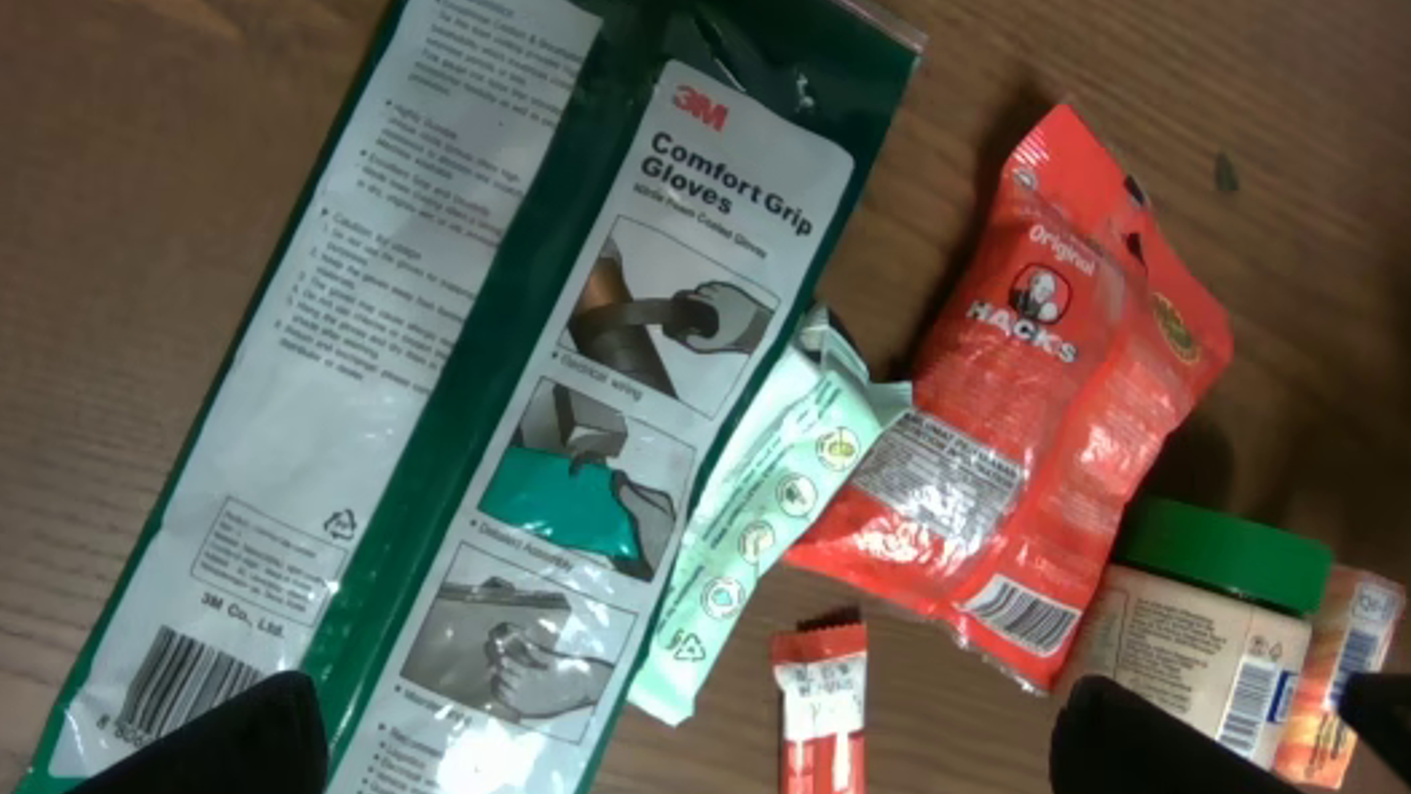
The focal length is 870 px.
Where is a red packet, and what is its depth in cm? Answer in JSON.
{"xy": [816, 655], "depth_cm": 28.4}
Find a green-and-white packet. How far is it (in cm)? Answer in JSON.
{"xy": [816, 417], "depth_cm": 25.5}
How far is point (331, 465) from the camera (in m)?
0.226
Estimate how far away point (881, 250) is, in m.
0.286
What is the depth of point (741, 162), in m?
0.238
